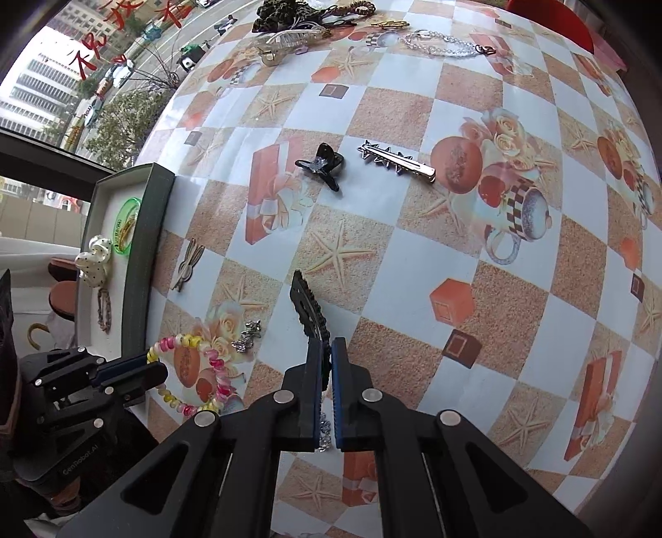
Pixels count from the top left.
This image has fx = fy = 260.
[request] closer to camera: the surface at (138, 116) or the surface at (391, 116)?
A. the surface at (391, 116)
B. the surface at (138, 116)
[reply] A
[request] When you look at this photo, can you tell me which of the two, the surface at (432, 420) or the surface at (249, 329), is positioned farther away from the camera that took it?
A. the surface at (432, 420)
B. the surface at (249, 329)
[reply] B
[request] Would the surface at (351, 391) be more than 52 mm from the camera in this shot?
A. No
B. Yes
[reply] B
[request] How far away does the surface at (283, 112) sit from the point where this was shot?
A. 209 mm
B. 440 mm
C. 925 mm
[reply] A
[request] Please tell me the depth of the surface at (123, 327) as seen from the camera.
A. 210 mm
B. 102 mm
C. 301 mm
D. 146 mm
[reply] A
